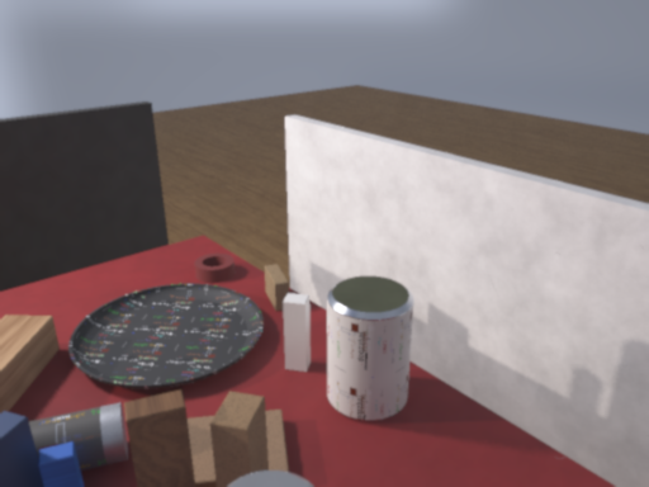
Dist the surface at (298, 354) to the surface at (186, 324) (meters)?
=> 0.154
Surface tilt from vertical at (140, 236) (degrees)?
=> 0
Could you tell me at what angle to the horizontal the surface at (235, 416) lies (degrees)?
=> 0
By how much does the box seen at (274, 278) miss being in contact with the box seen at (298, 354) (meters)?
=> 0.099
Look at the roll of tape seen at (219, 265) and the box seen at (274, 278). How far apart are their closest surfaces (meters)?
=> 0.062
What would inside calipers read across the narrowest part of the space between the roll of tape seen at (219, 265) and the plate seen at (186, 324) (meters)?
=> 0.034
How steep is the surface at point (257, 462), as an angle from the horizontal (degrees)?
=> 90
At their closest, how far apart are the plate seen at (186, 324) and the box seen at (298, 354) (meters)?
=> 0.036
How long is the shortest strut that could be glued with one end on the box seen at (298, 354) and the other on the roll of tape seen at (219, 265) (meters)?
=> 0.199
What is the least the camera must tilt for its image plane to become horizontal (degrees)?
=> 66
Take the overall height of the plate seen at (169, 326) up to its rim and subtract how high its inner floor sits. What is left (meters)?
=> 0.013
